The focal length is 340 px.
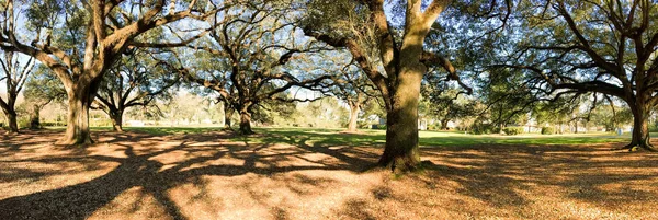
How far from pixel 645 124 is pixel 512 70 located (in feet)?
17.1

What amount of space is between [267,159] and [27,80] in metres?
28.0

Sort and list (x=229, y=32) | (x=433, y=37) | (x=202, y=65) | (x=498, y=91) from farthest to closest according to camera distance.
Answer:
(x=202, y=65) > (x=229, y=32) > (x=498, y=91) > (x=433, y=37)

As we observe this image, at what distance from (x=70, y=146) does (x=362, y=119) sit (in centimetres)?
4905

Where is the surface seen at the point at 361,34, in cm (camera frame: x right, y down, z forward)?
(85, -199, 895)

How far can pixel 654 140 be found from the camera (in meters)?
18.6

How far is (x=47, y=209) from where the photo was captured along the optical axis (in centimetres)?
490

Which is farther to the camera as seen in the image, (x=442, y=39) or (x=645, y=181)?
(x=442, y=39)

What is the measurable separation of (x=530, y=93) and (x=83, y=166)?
18.0 metres

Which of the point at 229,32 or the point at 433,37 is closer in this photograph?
the point at 433,37

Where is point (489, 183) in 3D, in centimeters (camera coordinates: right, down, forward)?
(331, 152, 701)

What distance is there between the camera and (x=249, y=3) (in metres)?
12.0

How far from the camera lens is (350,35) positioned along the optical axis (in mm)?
9750

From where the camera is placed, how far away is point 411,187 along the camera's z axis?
664 cm

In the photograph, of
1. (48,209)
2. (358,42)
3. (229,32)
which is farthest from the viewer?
(229,32)

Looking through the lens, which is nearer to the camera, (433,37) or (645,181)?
(645,181)

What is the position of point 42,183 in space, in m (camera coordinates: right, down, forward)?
(-5.48, 1.40, 6.49)

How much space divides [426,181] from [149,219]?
5104mm

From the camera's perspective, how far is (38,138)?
16719 millimetres

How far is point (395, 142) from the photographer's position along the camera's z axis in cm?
789

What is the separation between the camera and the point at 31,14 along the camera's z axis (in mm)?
16156

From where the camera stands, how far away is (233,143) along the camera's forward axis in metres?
15.5

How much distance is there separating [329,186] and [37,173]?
21.0 ft
